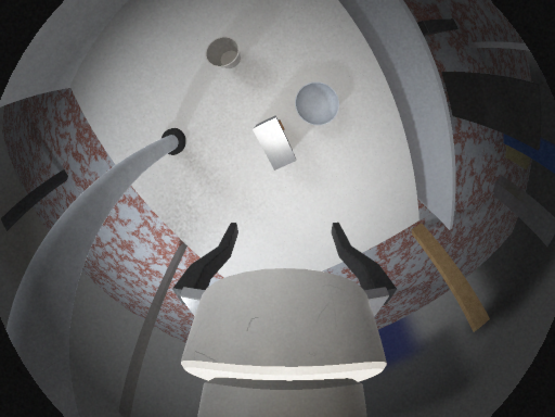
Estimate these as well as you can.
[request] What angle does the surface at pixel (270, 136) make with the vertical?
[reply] 90 deg
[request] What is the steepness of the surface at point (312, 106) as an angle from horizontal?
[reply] 2 deg
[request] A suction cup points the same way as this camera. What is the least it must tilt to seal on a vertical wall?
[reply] 58 deg
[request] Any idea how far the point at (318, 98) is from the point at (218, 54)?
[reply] 31.4 centimetres
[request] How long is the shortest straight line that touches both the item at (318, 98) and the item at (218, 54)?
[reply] 17.9 centimetres
